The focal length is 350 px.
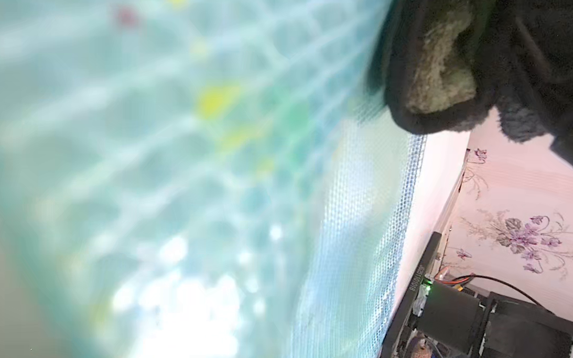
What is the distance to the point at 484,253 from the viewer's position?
0.795 metres

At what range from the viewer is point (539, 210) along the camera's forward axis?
71.3 cm

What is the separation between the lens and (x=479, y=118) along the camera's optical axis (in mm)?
159

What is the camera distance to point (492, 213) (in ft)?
2.468

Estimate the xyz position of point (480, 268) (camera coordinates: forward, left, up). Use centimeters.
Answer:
(81.4, -38.0, -16.8)

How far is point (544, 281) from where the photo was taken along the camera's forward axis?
0.765 metres

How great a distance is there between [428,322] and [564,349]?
0.120m

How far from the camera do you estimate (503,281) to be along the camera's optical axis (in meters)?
0.801

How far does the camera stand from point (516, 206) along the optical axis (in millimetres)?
727

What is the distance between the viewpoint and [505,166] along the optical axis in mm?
704

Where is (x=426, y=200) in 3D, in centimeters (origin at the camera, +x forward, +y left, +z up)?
(39.7, -13.8, -2.0)

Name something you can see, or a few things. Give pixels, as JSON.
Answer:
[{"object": "cloth", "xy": [439, 65]}, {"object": "bag", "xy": [155, 125]}]
